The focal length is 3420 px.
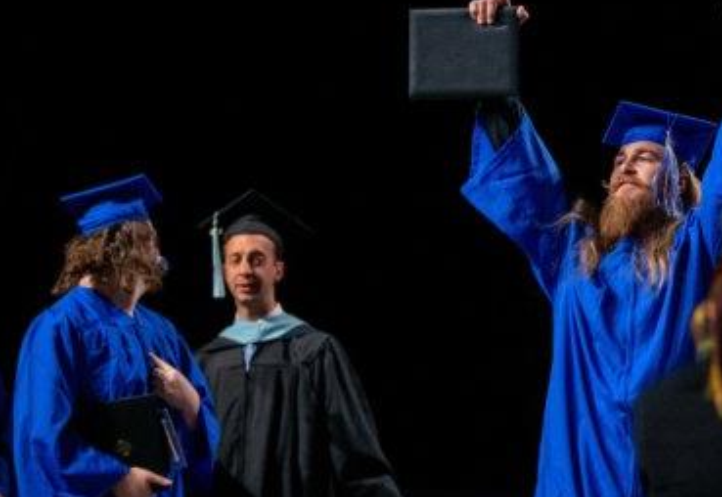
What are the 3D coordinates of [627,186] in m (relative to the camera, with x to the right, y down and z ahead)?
(0.67, -0.16, 8.61)

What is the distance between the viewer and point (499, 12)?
8.42 meters

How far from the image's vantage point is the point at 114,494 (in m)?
9.70

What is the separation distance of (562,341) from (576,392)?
164 mm

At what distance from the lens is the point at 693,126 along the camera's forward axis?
8791 mm

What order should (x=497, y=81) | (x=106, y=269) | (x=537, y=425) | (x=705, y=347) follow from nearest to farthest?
1. (x=705, y=347)
2. (x=497, y=81)
3. (x=106, y=269)
4. (x=537, y=425)

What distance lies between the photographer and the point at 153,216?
14823mm

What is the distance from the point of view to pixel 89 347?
994 cm

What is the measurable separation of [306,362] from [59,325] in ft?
5.30

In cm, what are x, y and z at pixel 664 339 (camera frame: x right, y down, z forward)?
(71, 21, 802)

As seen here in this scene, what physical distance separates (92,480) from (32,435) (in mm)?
274

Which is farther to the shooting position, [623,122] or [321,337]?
[321,337]

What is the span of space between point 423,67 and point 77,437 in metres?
1.89

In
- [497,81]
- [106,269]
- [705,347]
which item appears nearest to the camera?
[705,347]

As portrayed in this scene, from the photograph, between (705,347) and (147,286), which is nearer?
(705,347)

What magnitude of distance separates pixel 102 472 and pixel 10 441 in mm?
1371

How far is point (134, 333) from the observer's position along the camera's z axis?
1015 cm

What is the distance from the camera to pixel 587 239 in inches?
339

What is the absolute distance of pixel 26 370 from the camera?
32.5 feet

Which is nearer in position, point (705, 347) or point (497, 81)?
point (705, 347)

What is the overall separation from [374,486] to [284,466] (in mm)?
302

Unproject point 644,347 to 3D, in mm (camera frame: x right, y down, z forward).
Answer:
(671, 234, 8094)

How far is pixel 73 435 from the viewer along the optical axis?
9.72 meters
